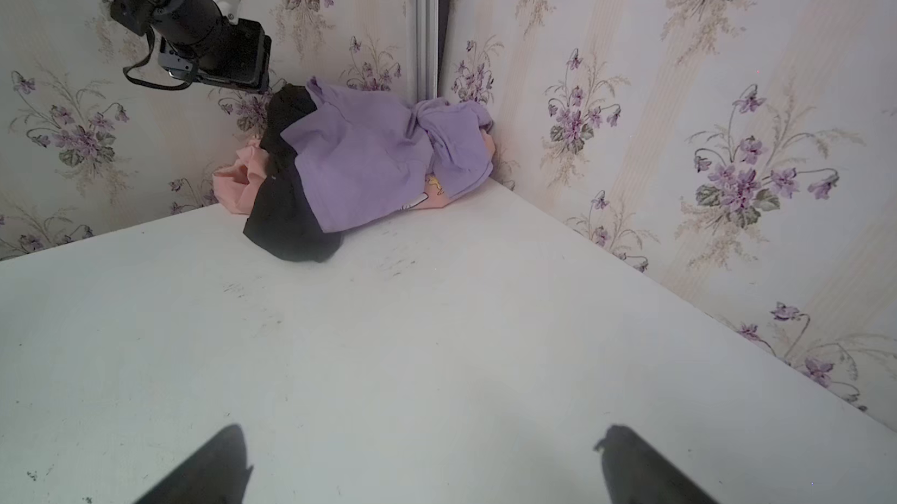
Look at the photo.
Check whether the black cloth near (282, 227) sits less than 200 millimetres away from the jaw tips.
no
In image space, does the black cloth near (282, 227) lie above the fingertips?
yes
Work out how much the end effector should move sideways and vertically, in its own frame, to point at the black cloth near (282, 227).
left 180 millimetres, then down 124 millimetres
